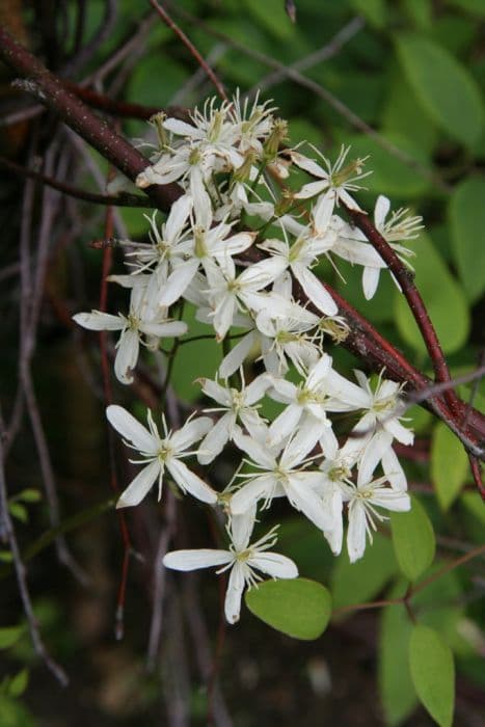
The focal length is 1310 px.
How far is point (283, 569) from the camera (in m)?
0.249
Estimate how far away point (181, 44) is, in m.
0.427
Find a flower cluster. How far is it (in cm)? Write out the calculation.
Location: (277, 328)
Opposite edges: (227, 104), (290, 573)
Size in the image = √((290 − 227)² + (573 − 104)²) = 473 px
Actual size ≈ 8.9 cm
Distance = focal length × actual size ÷ size in the image = 1310 × 8.9 ÷ 473 = 24.6 cm
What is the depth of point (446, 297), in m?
0.363
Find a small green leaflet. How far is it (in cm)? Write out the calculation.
Location: (448, 464)
Opposite edges: (441, 422), (447, 509)
Size in the image = √((447 − 441)² + (509 − 422)²) = 87 px
Actual size ≈ 2.1 cm
Distance = focal length × actual size ÷ size in the image = 1310 × 2.1 ÷ 87 = 31.6 cm
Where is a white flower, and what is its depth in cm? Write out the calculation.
Location: (237, 562)
Opposite edges: (164, 565), (291, 560)
Size in the image = √((291 − 164)² + (565 − 560)²) = 127 px
Actual size ≈ 2.4 cm
Distance = focal length × actual size ÷ size in the image = 1310 × 2.4 ÷ 127 = 24.8 cm
